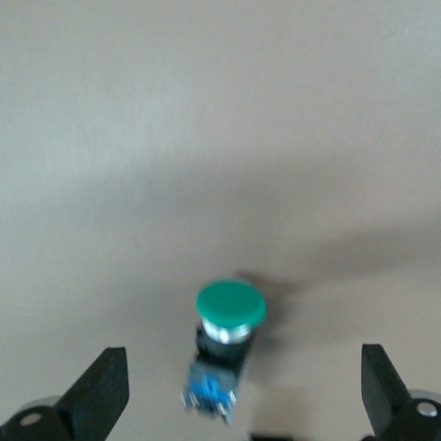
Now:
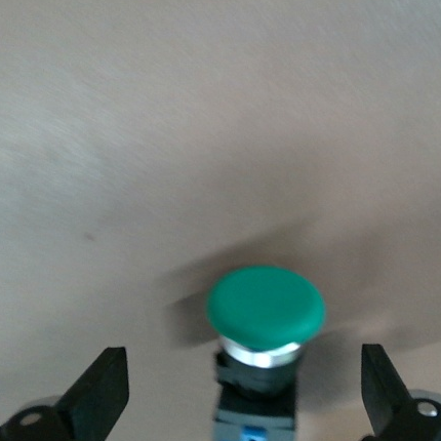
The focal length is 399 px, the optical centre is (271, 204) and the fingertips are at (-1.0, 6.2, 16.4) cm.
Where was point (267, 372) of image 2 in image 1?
[225, 346]
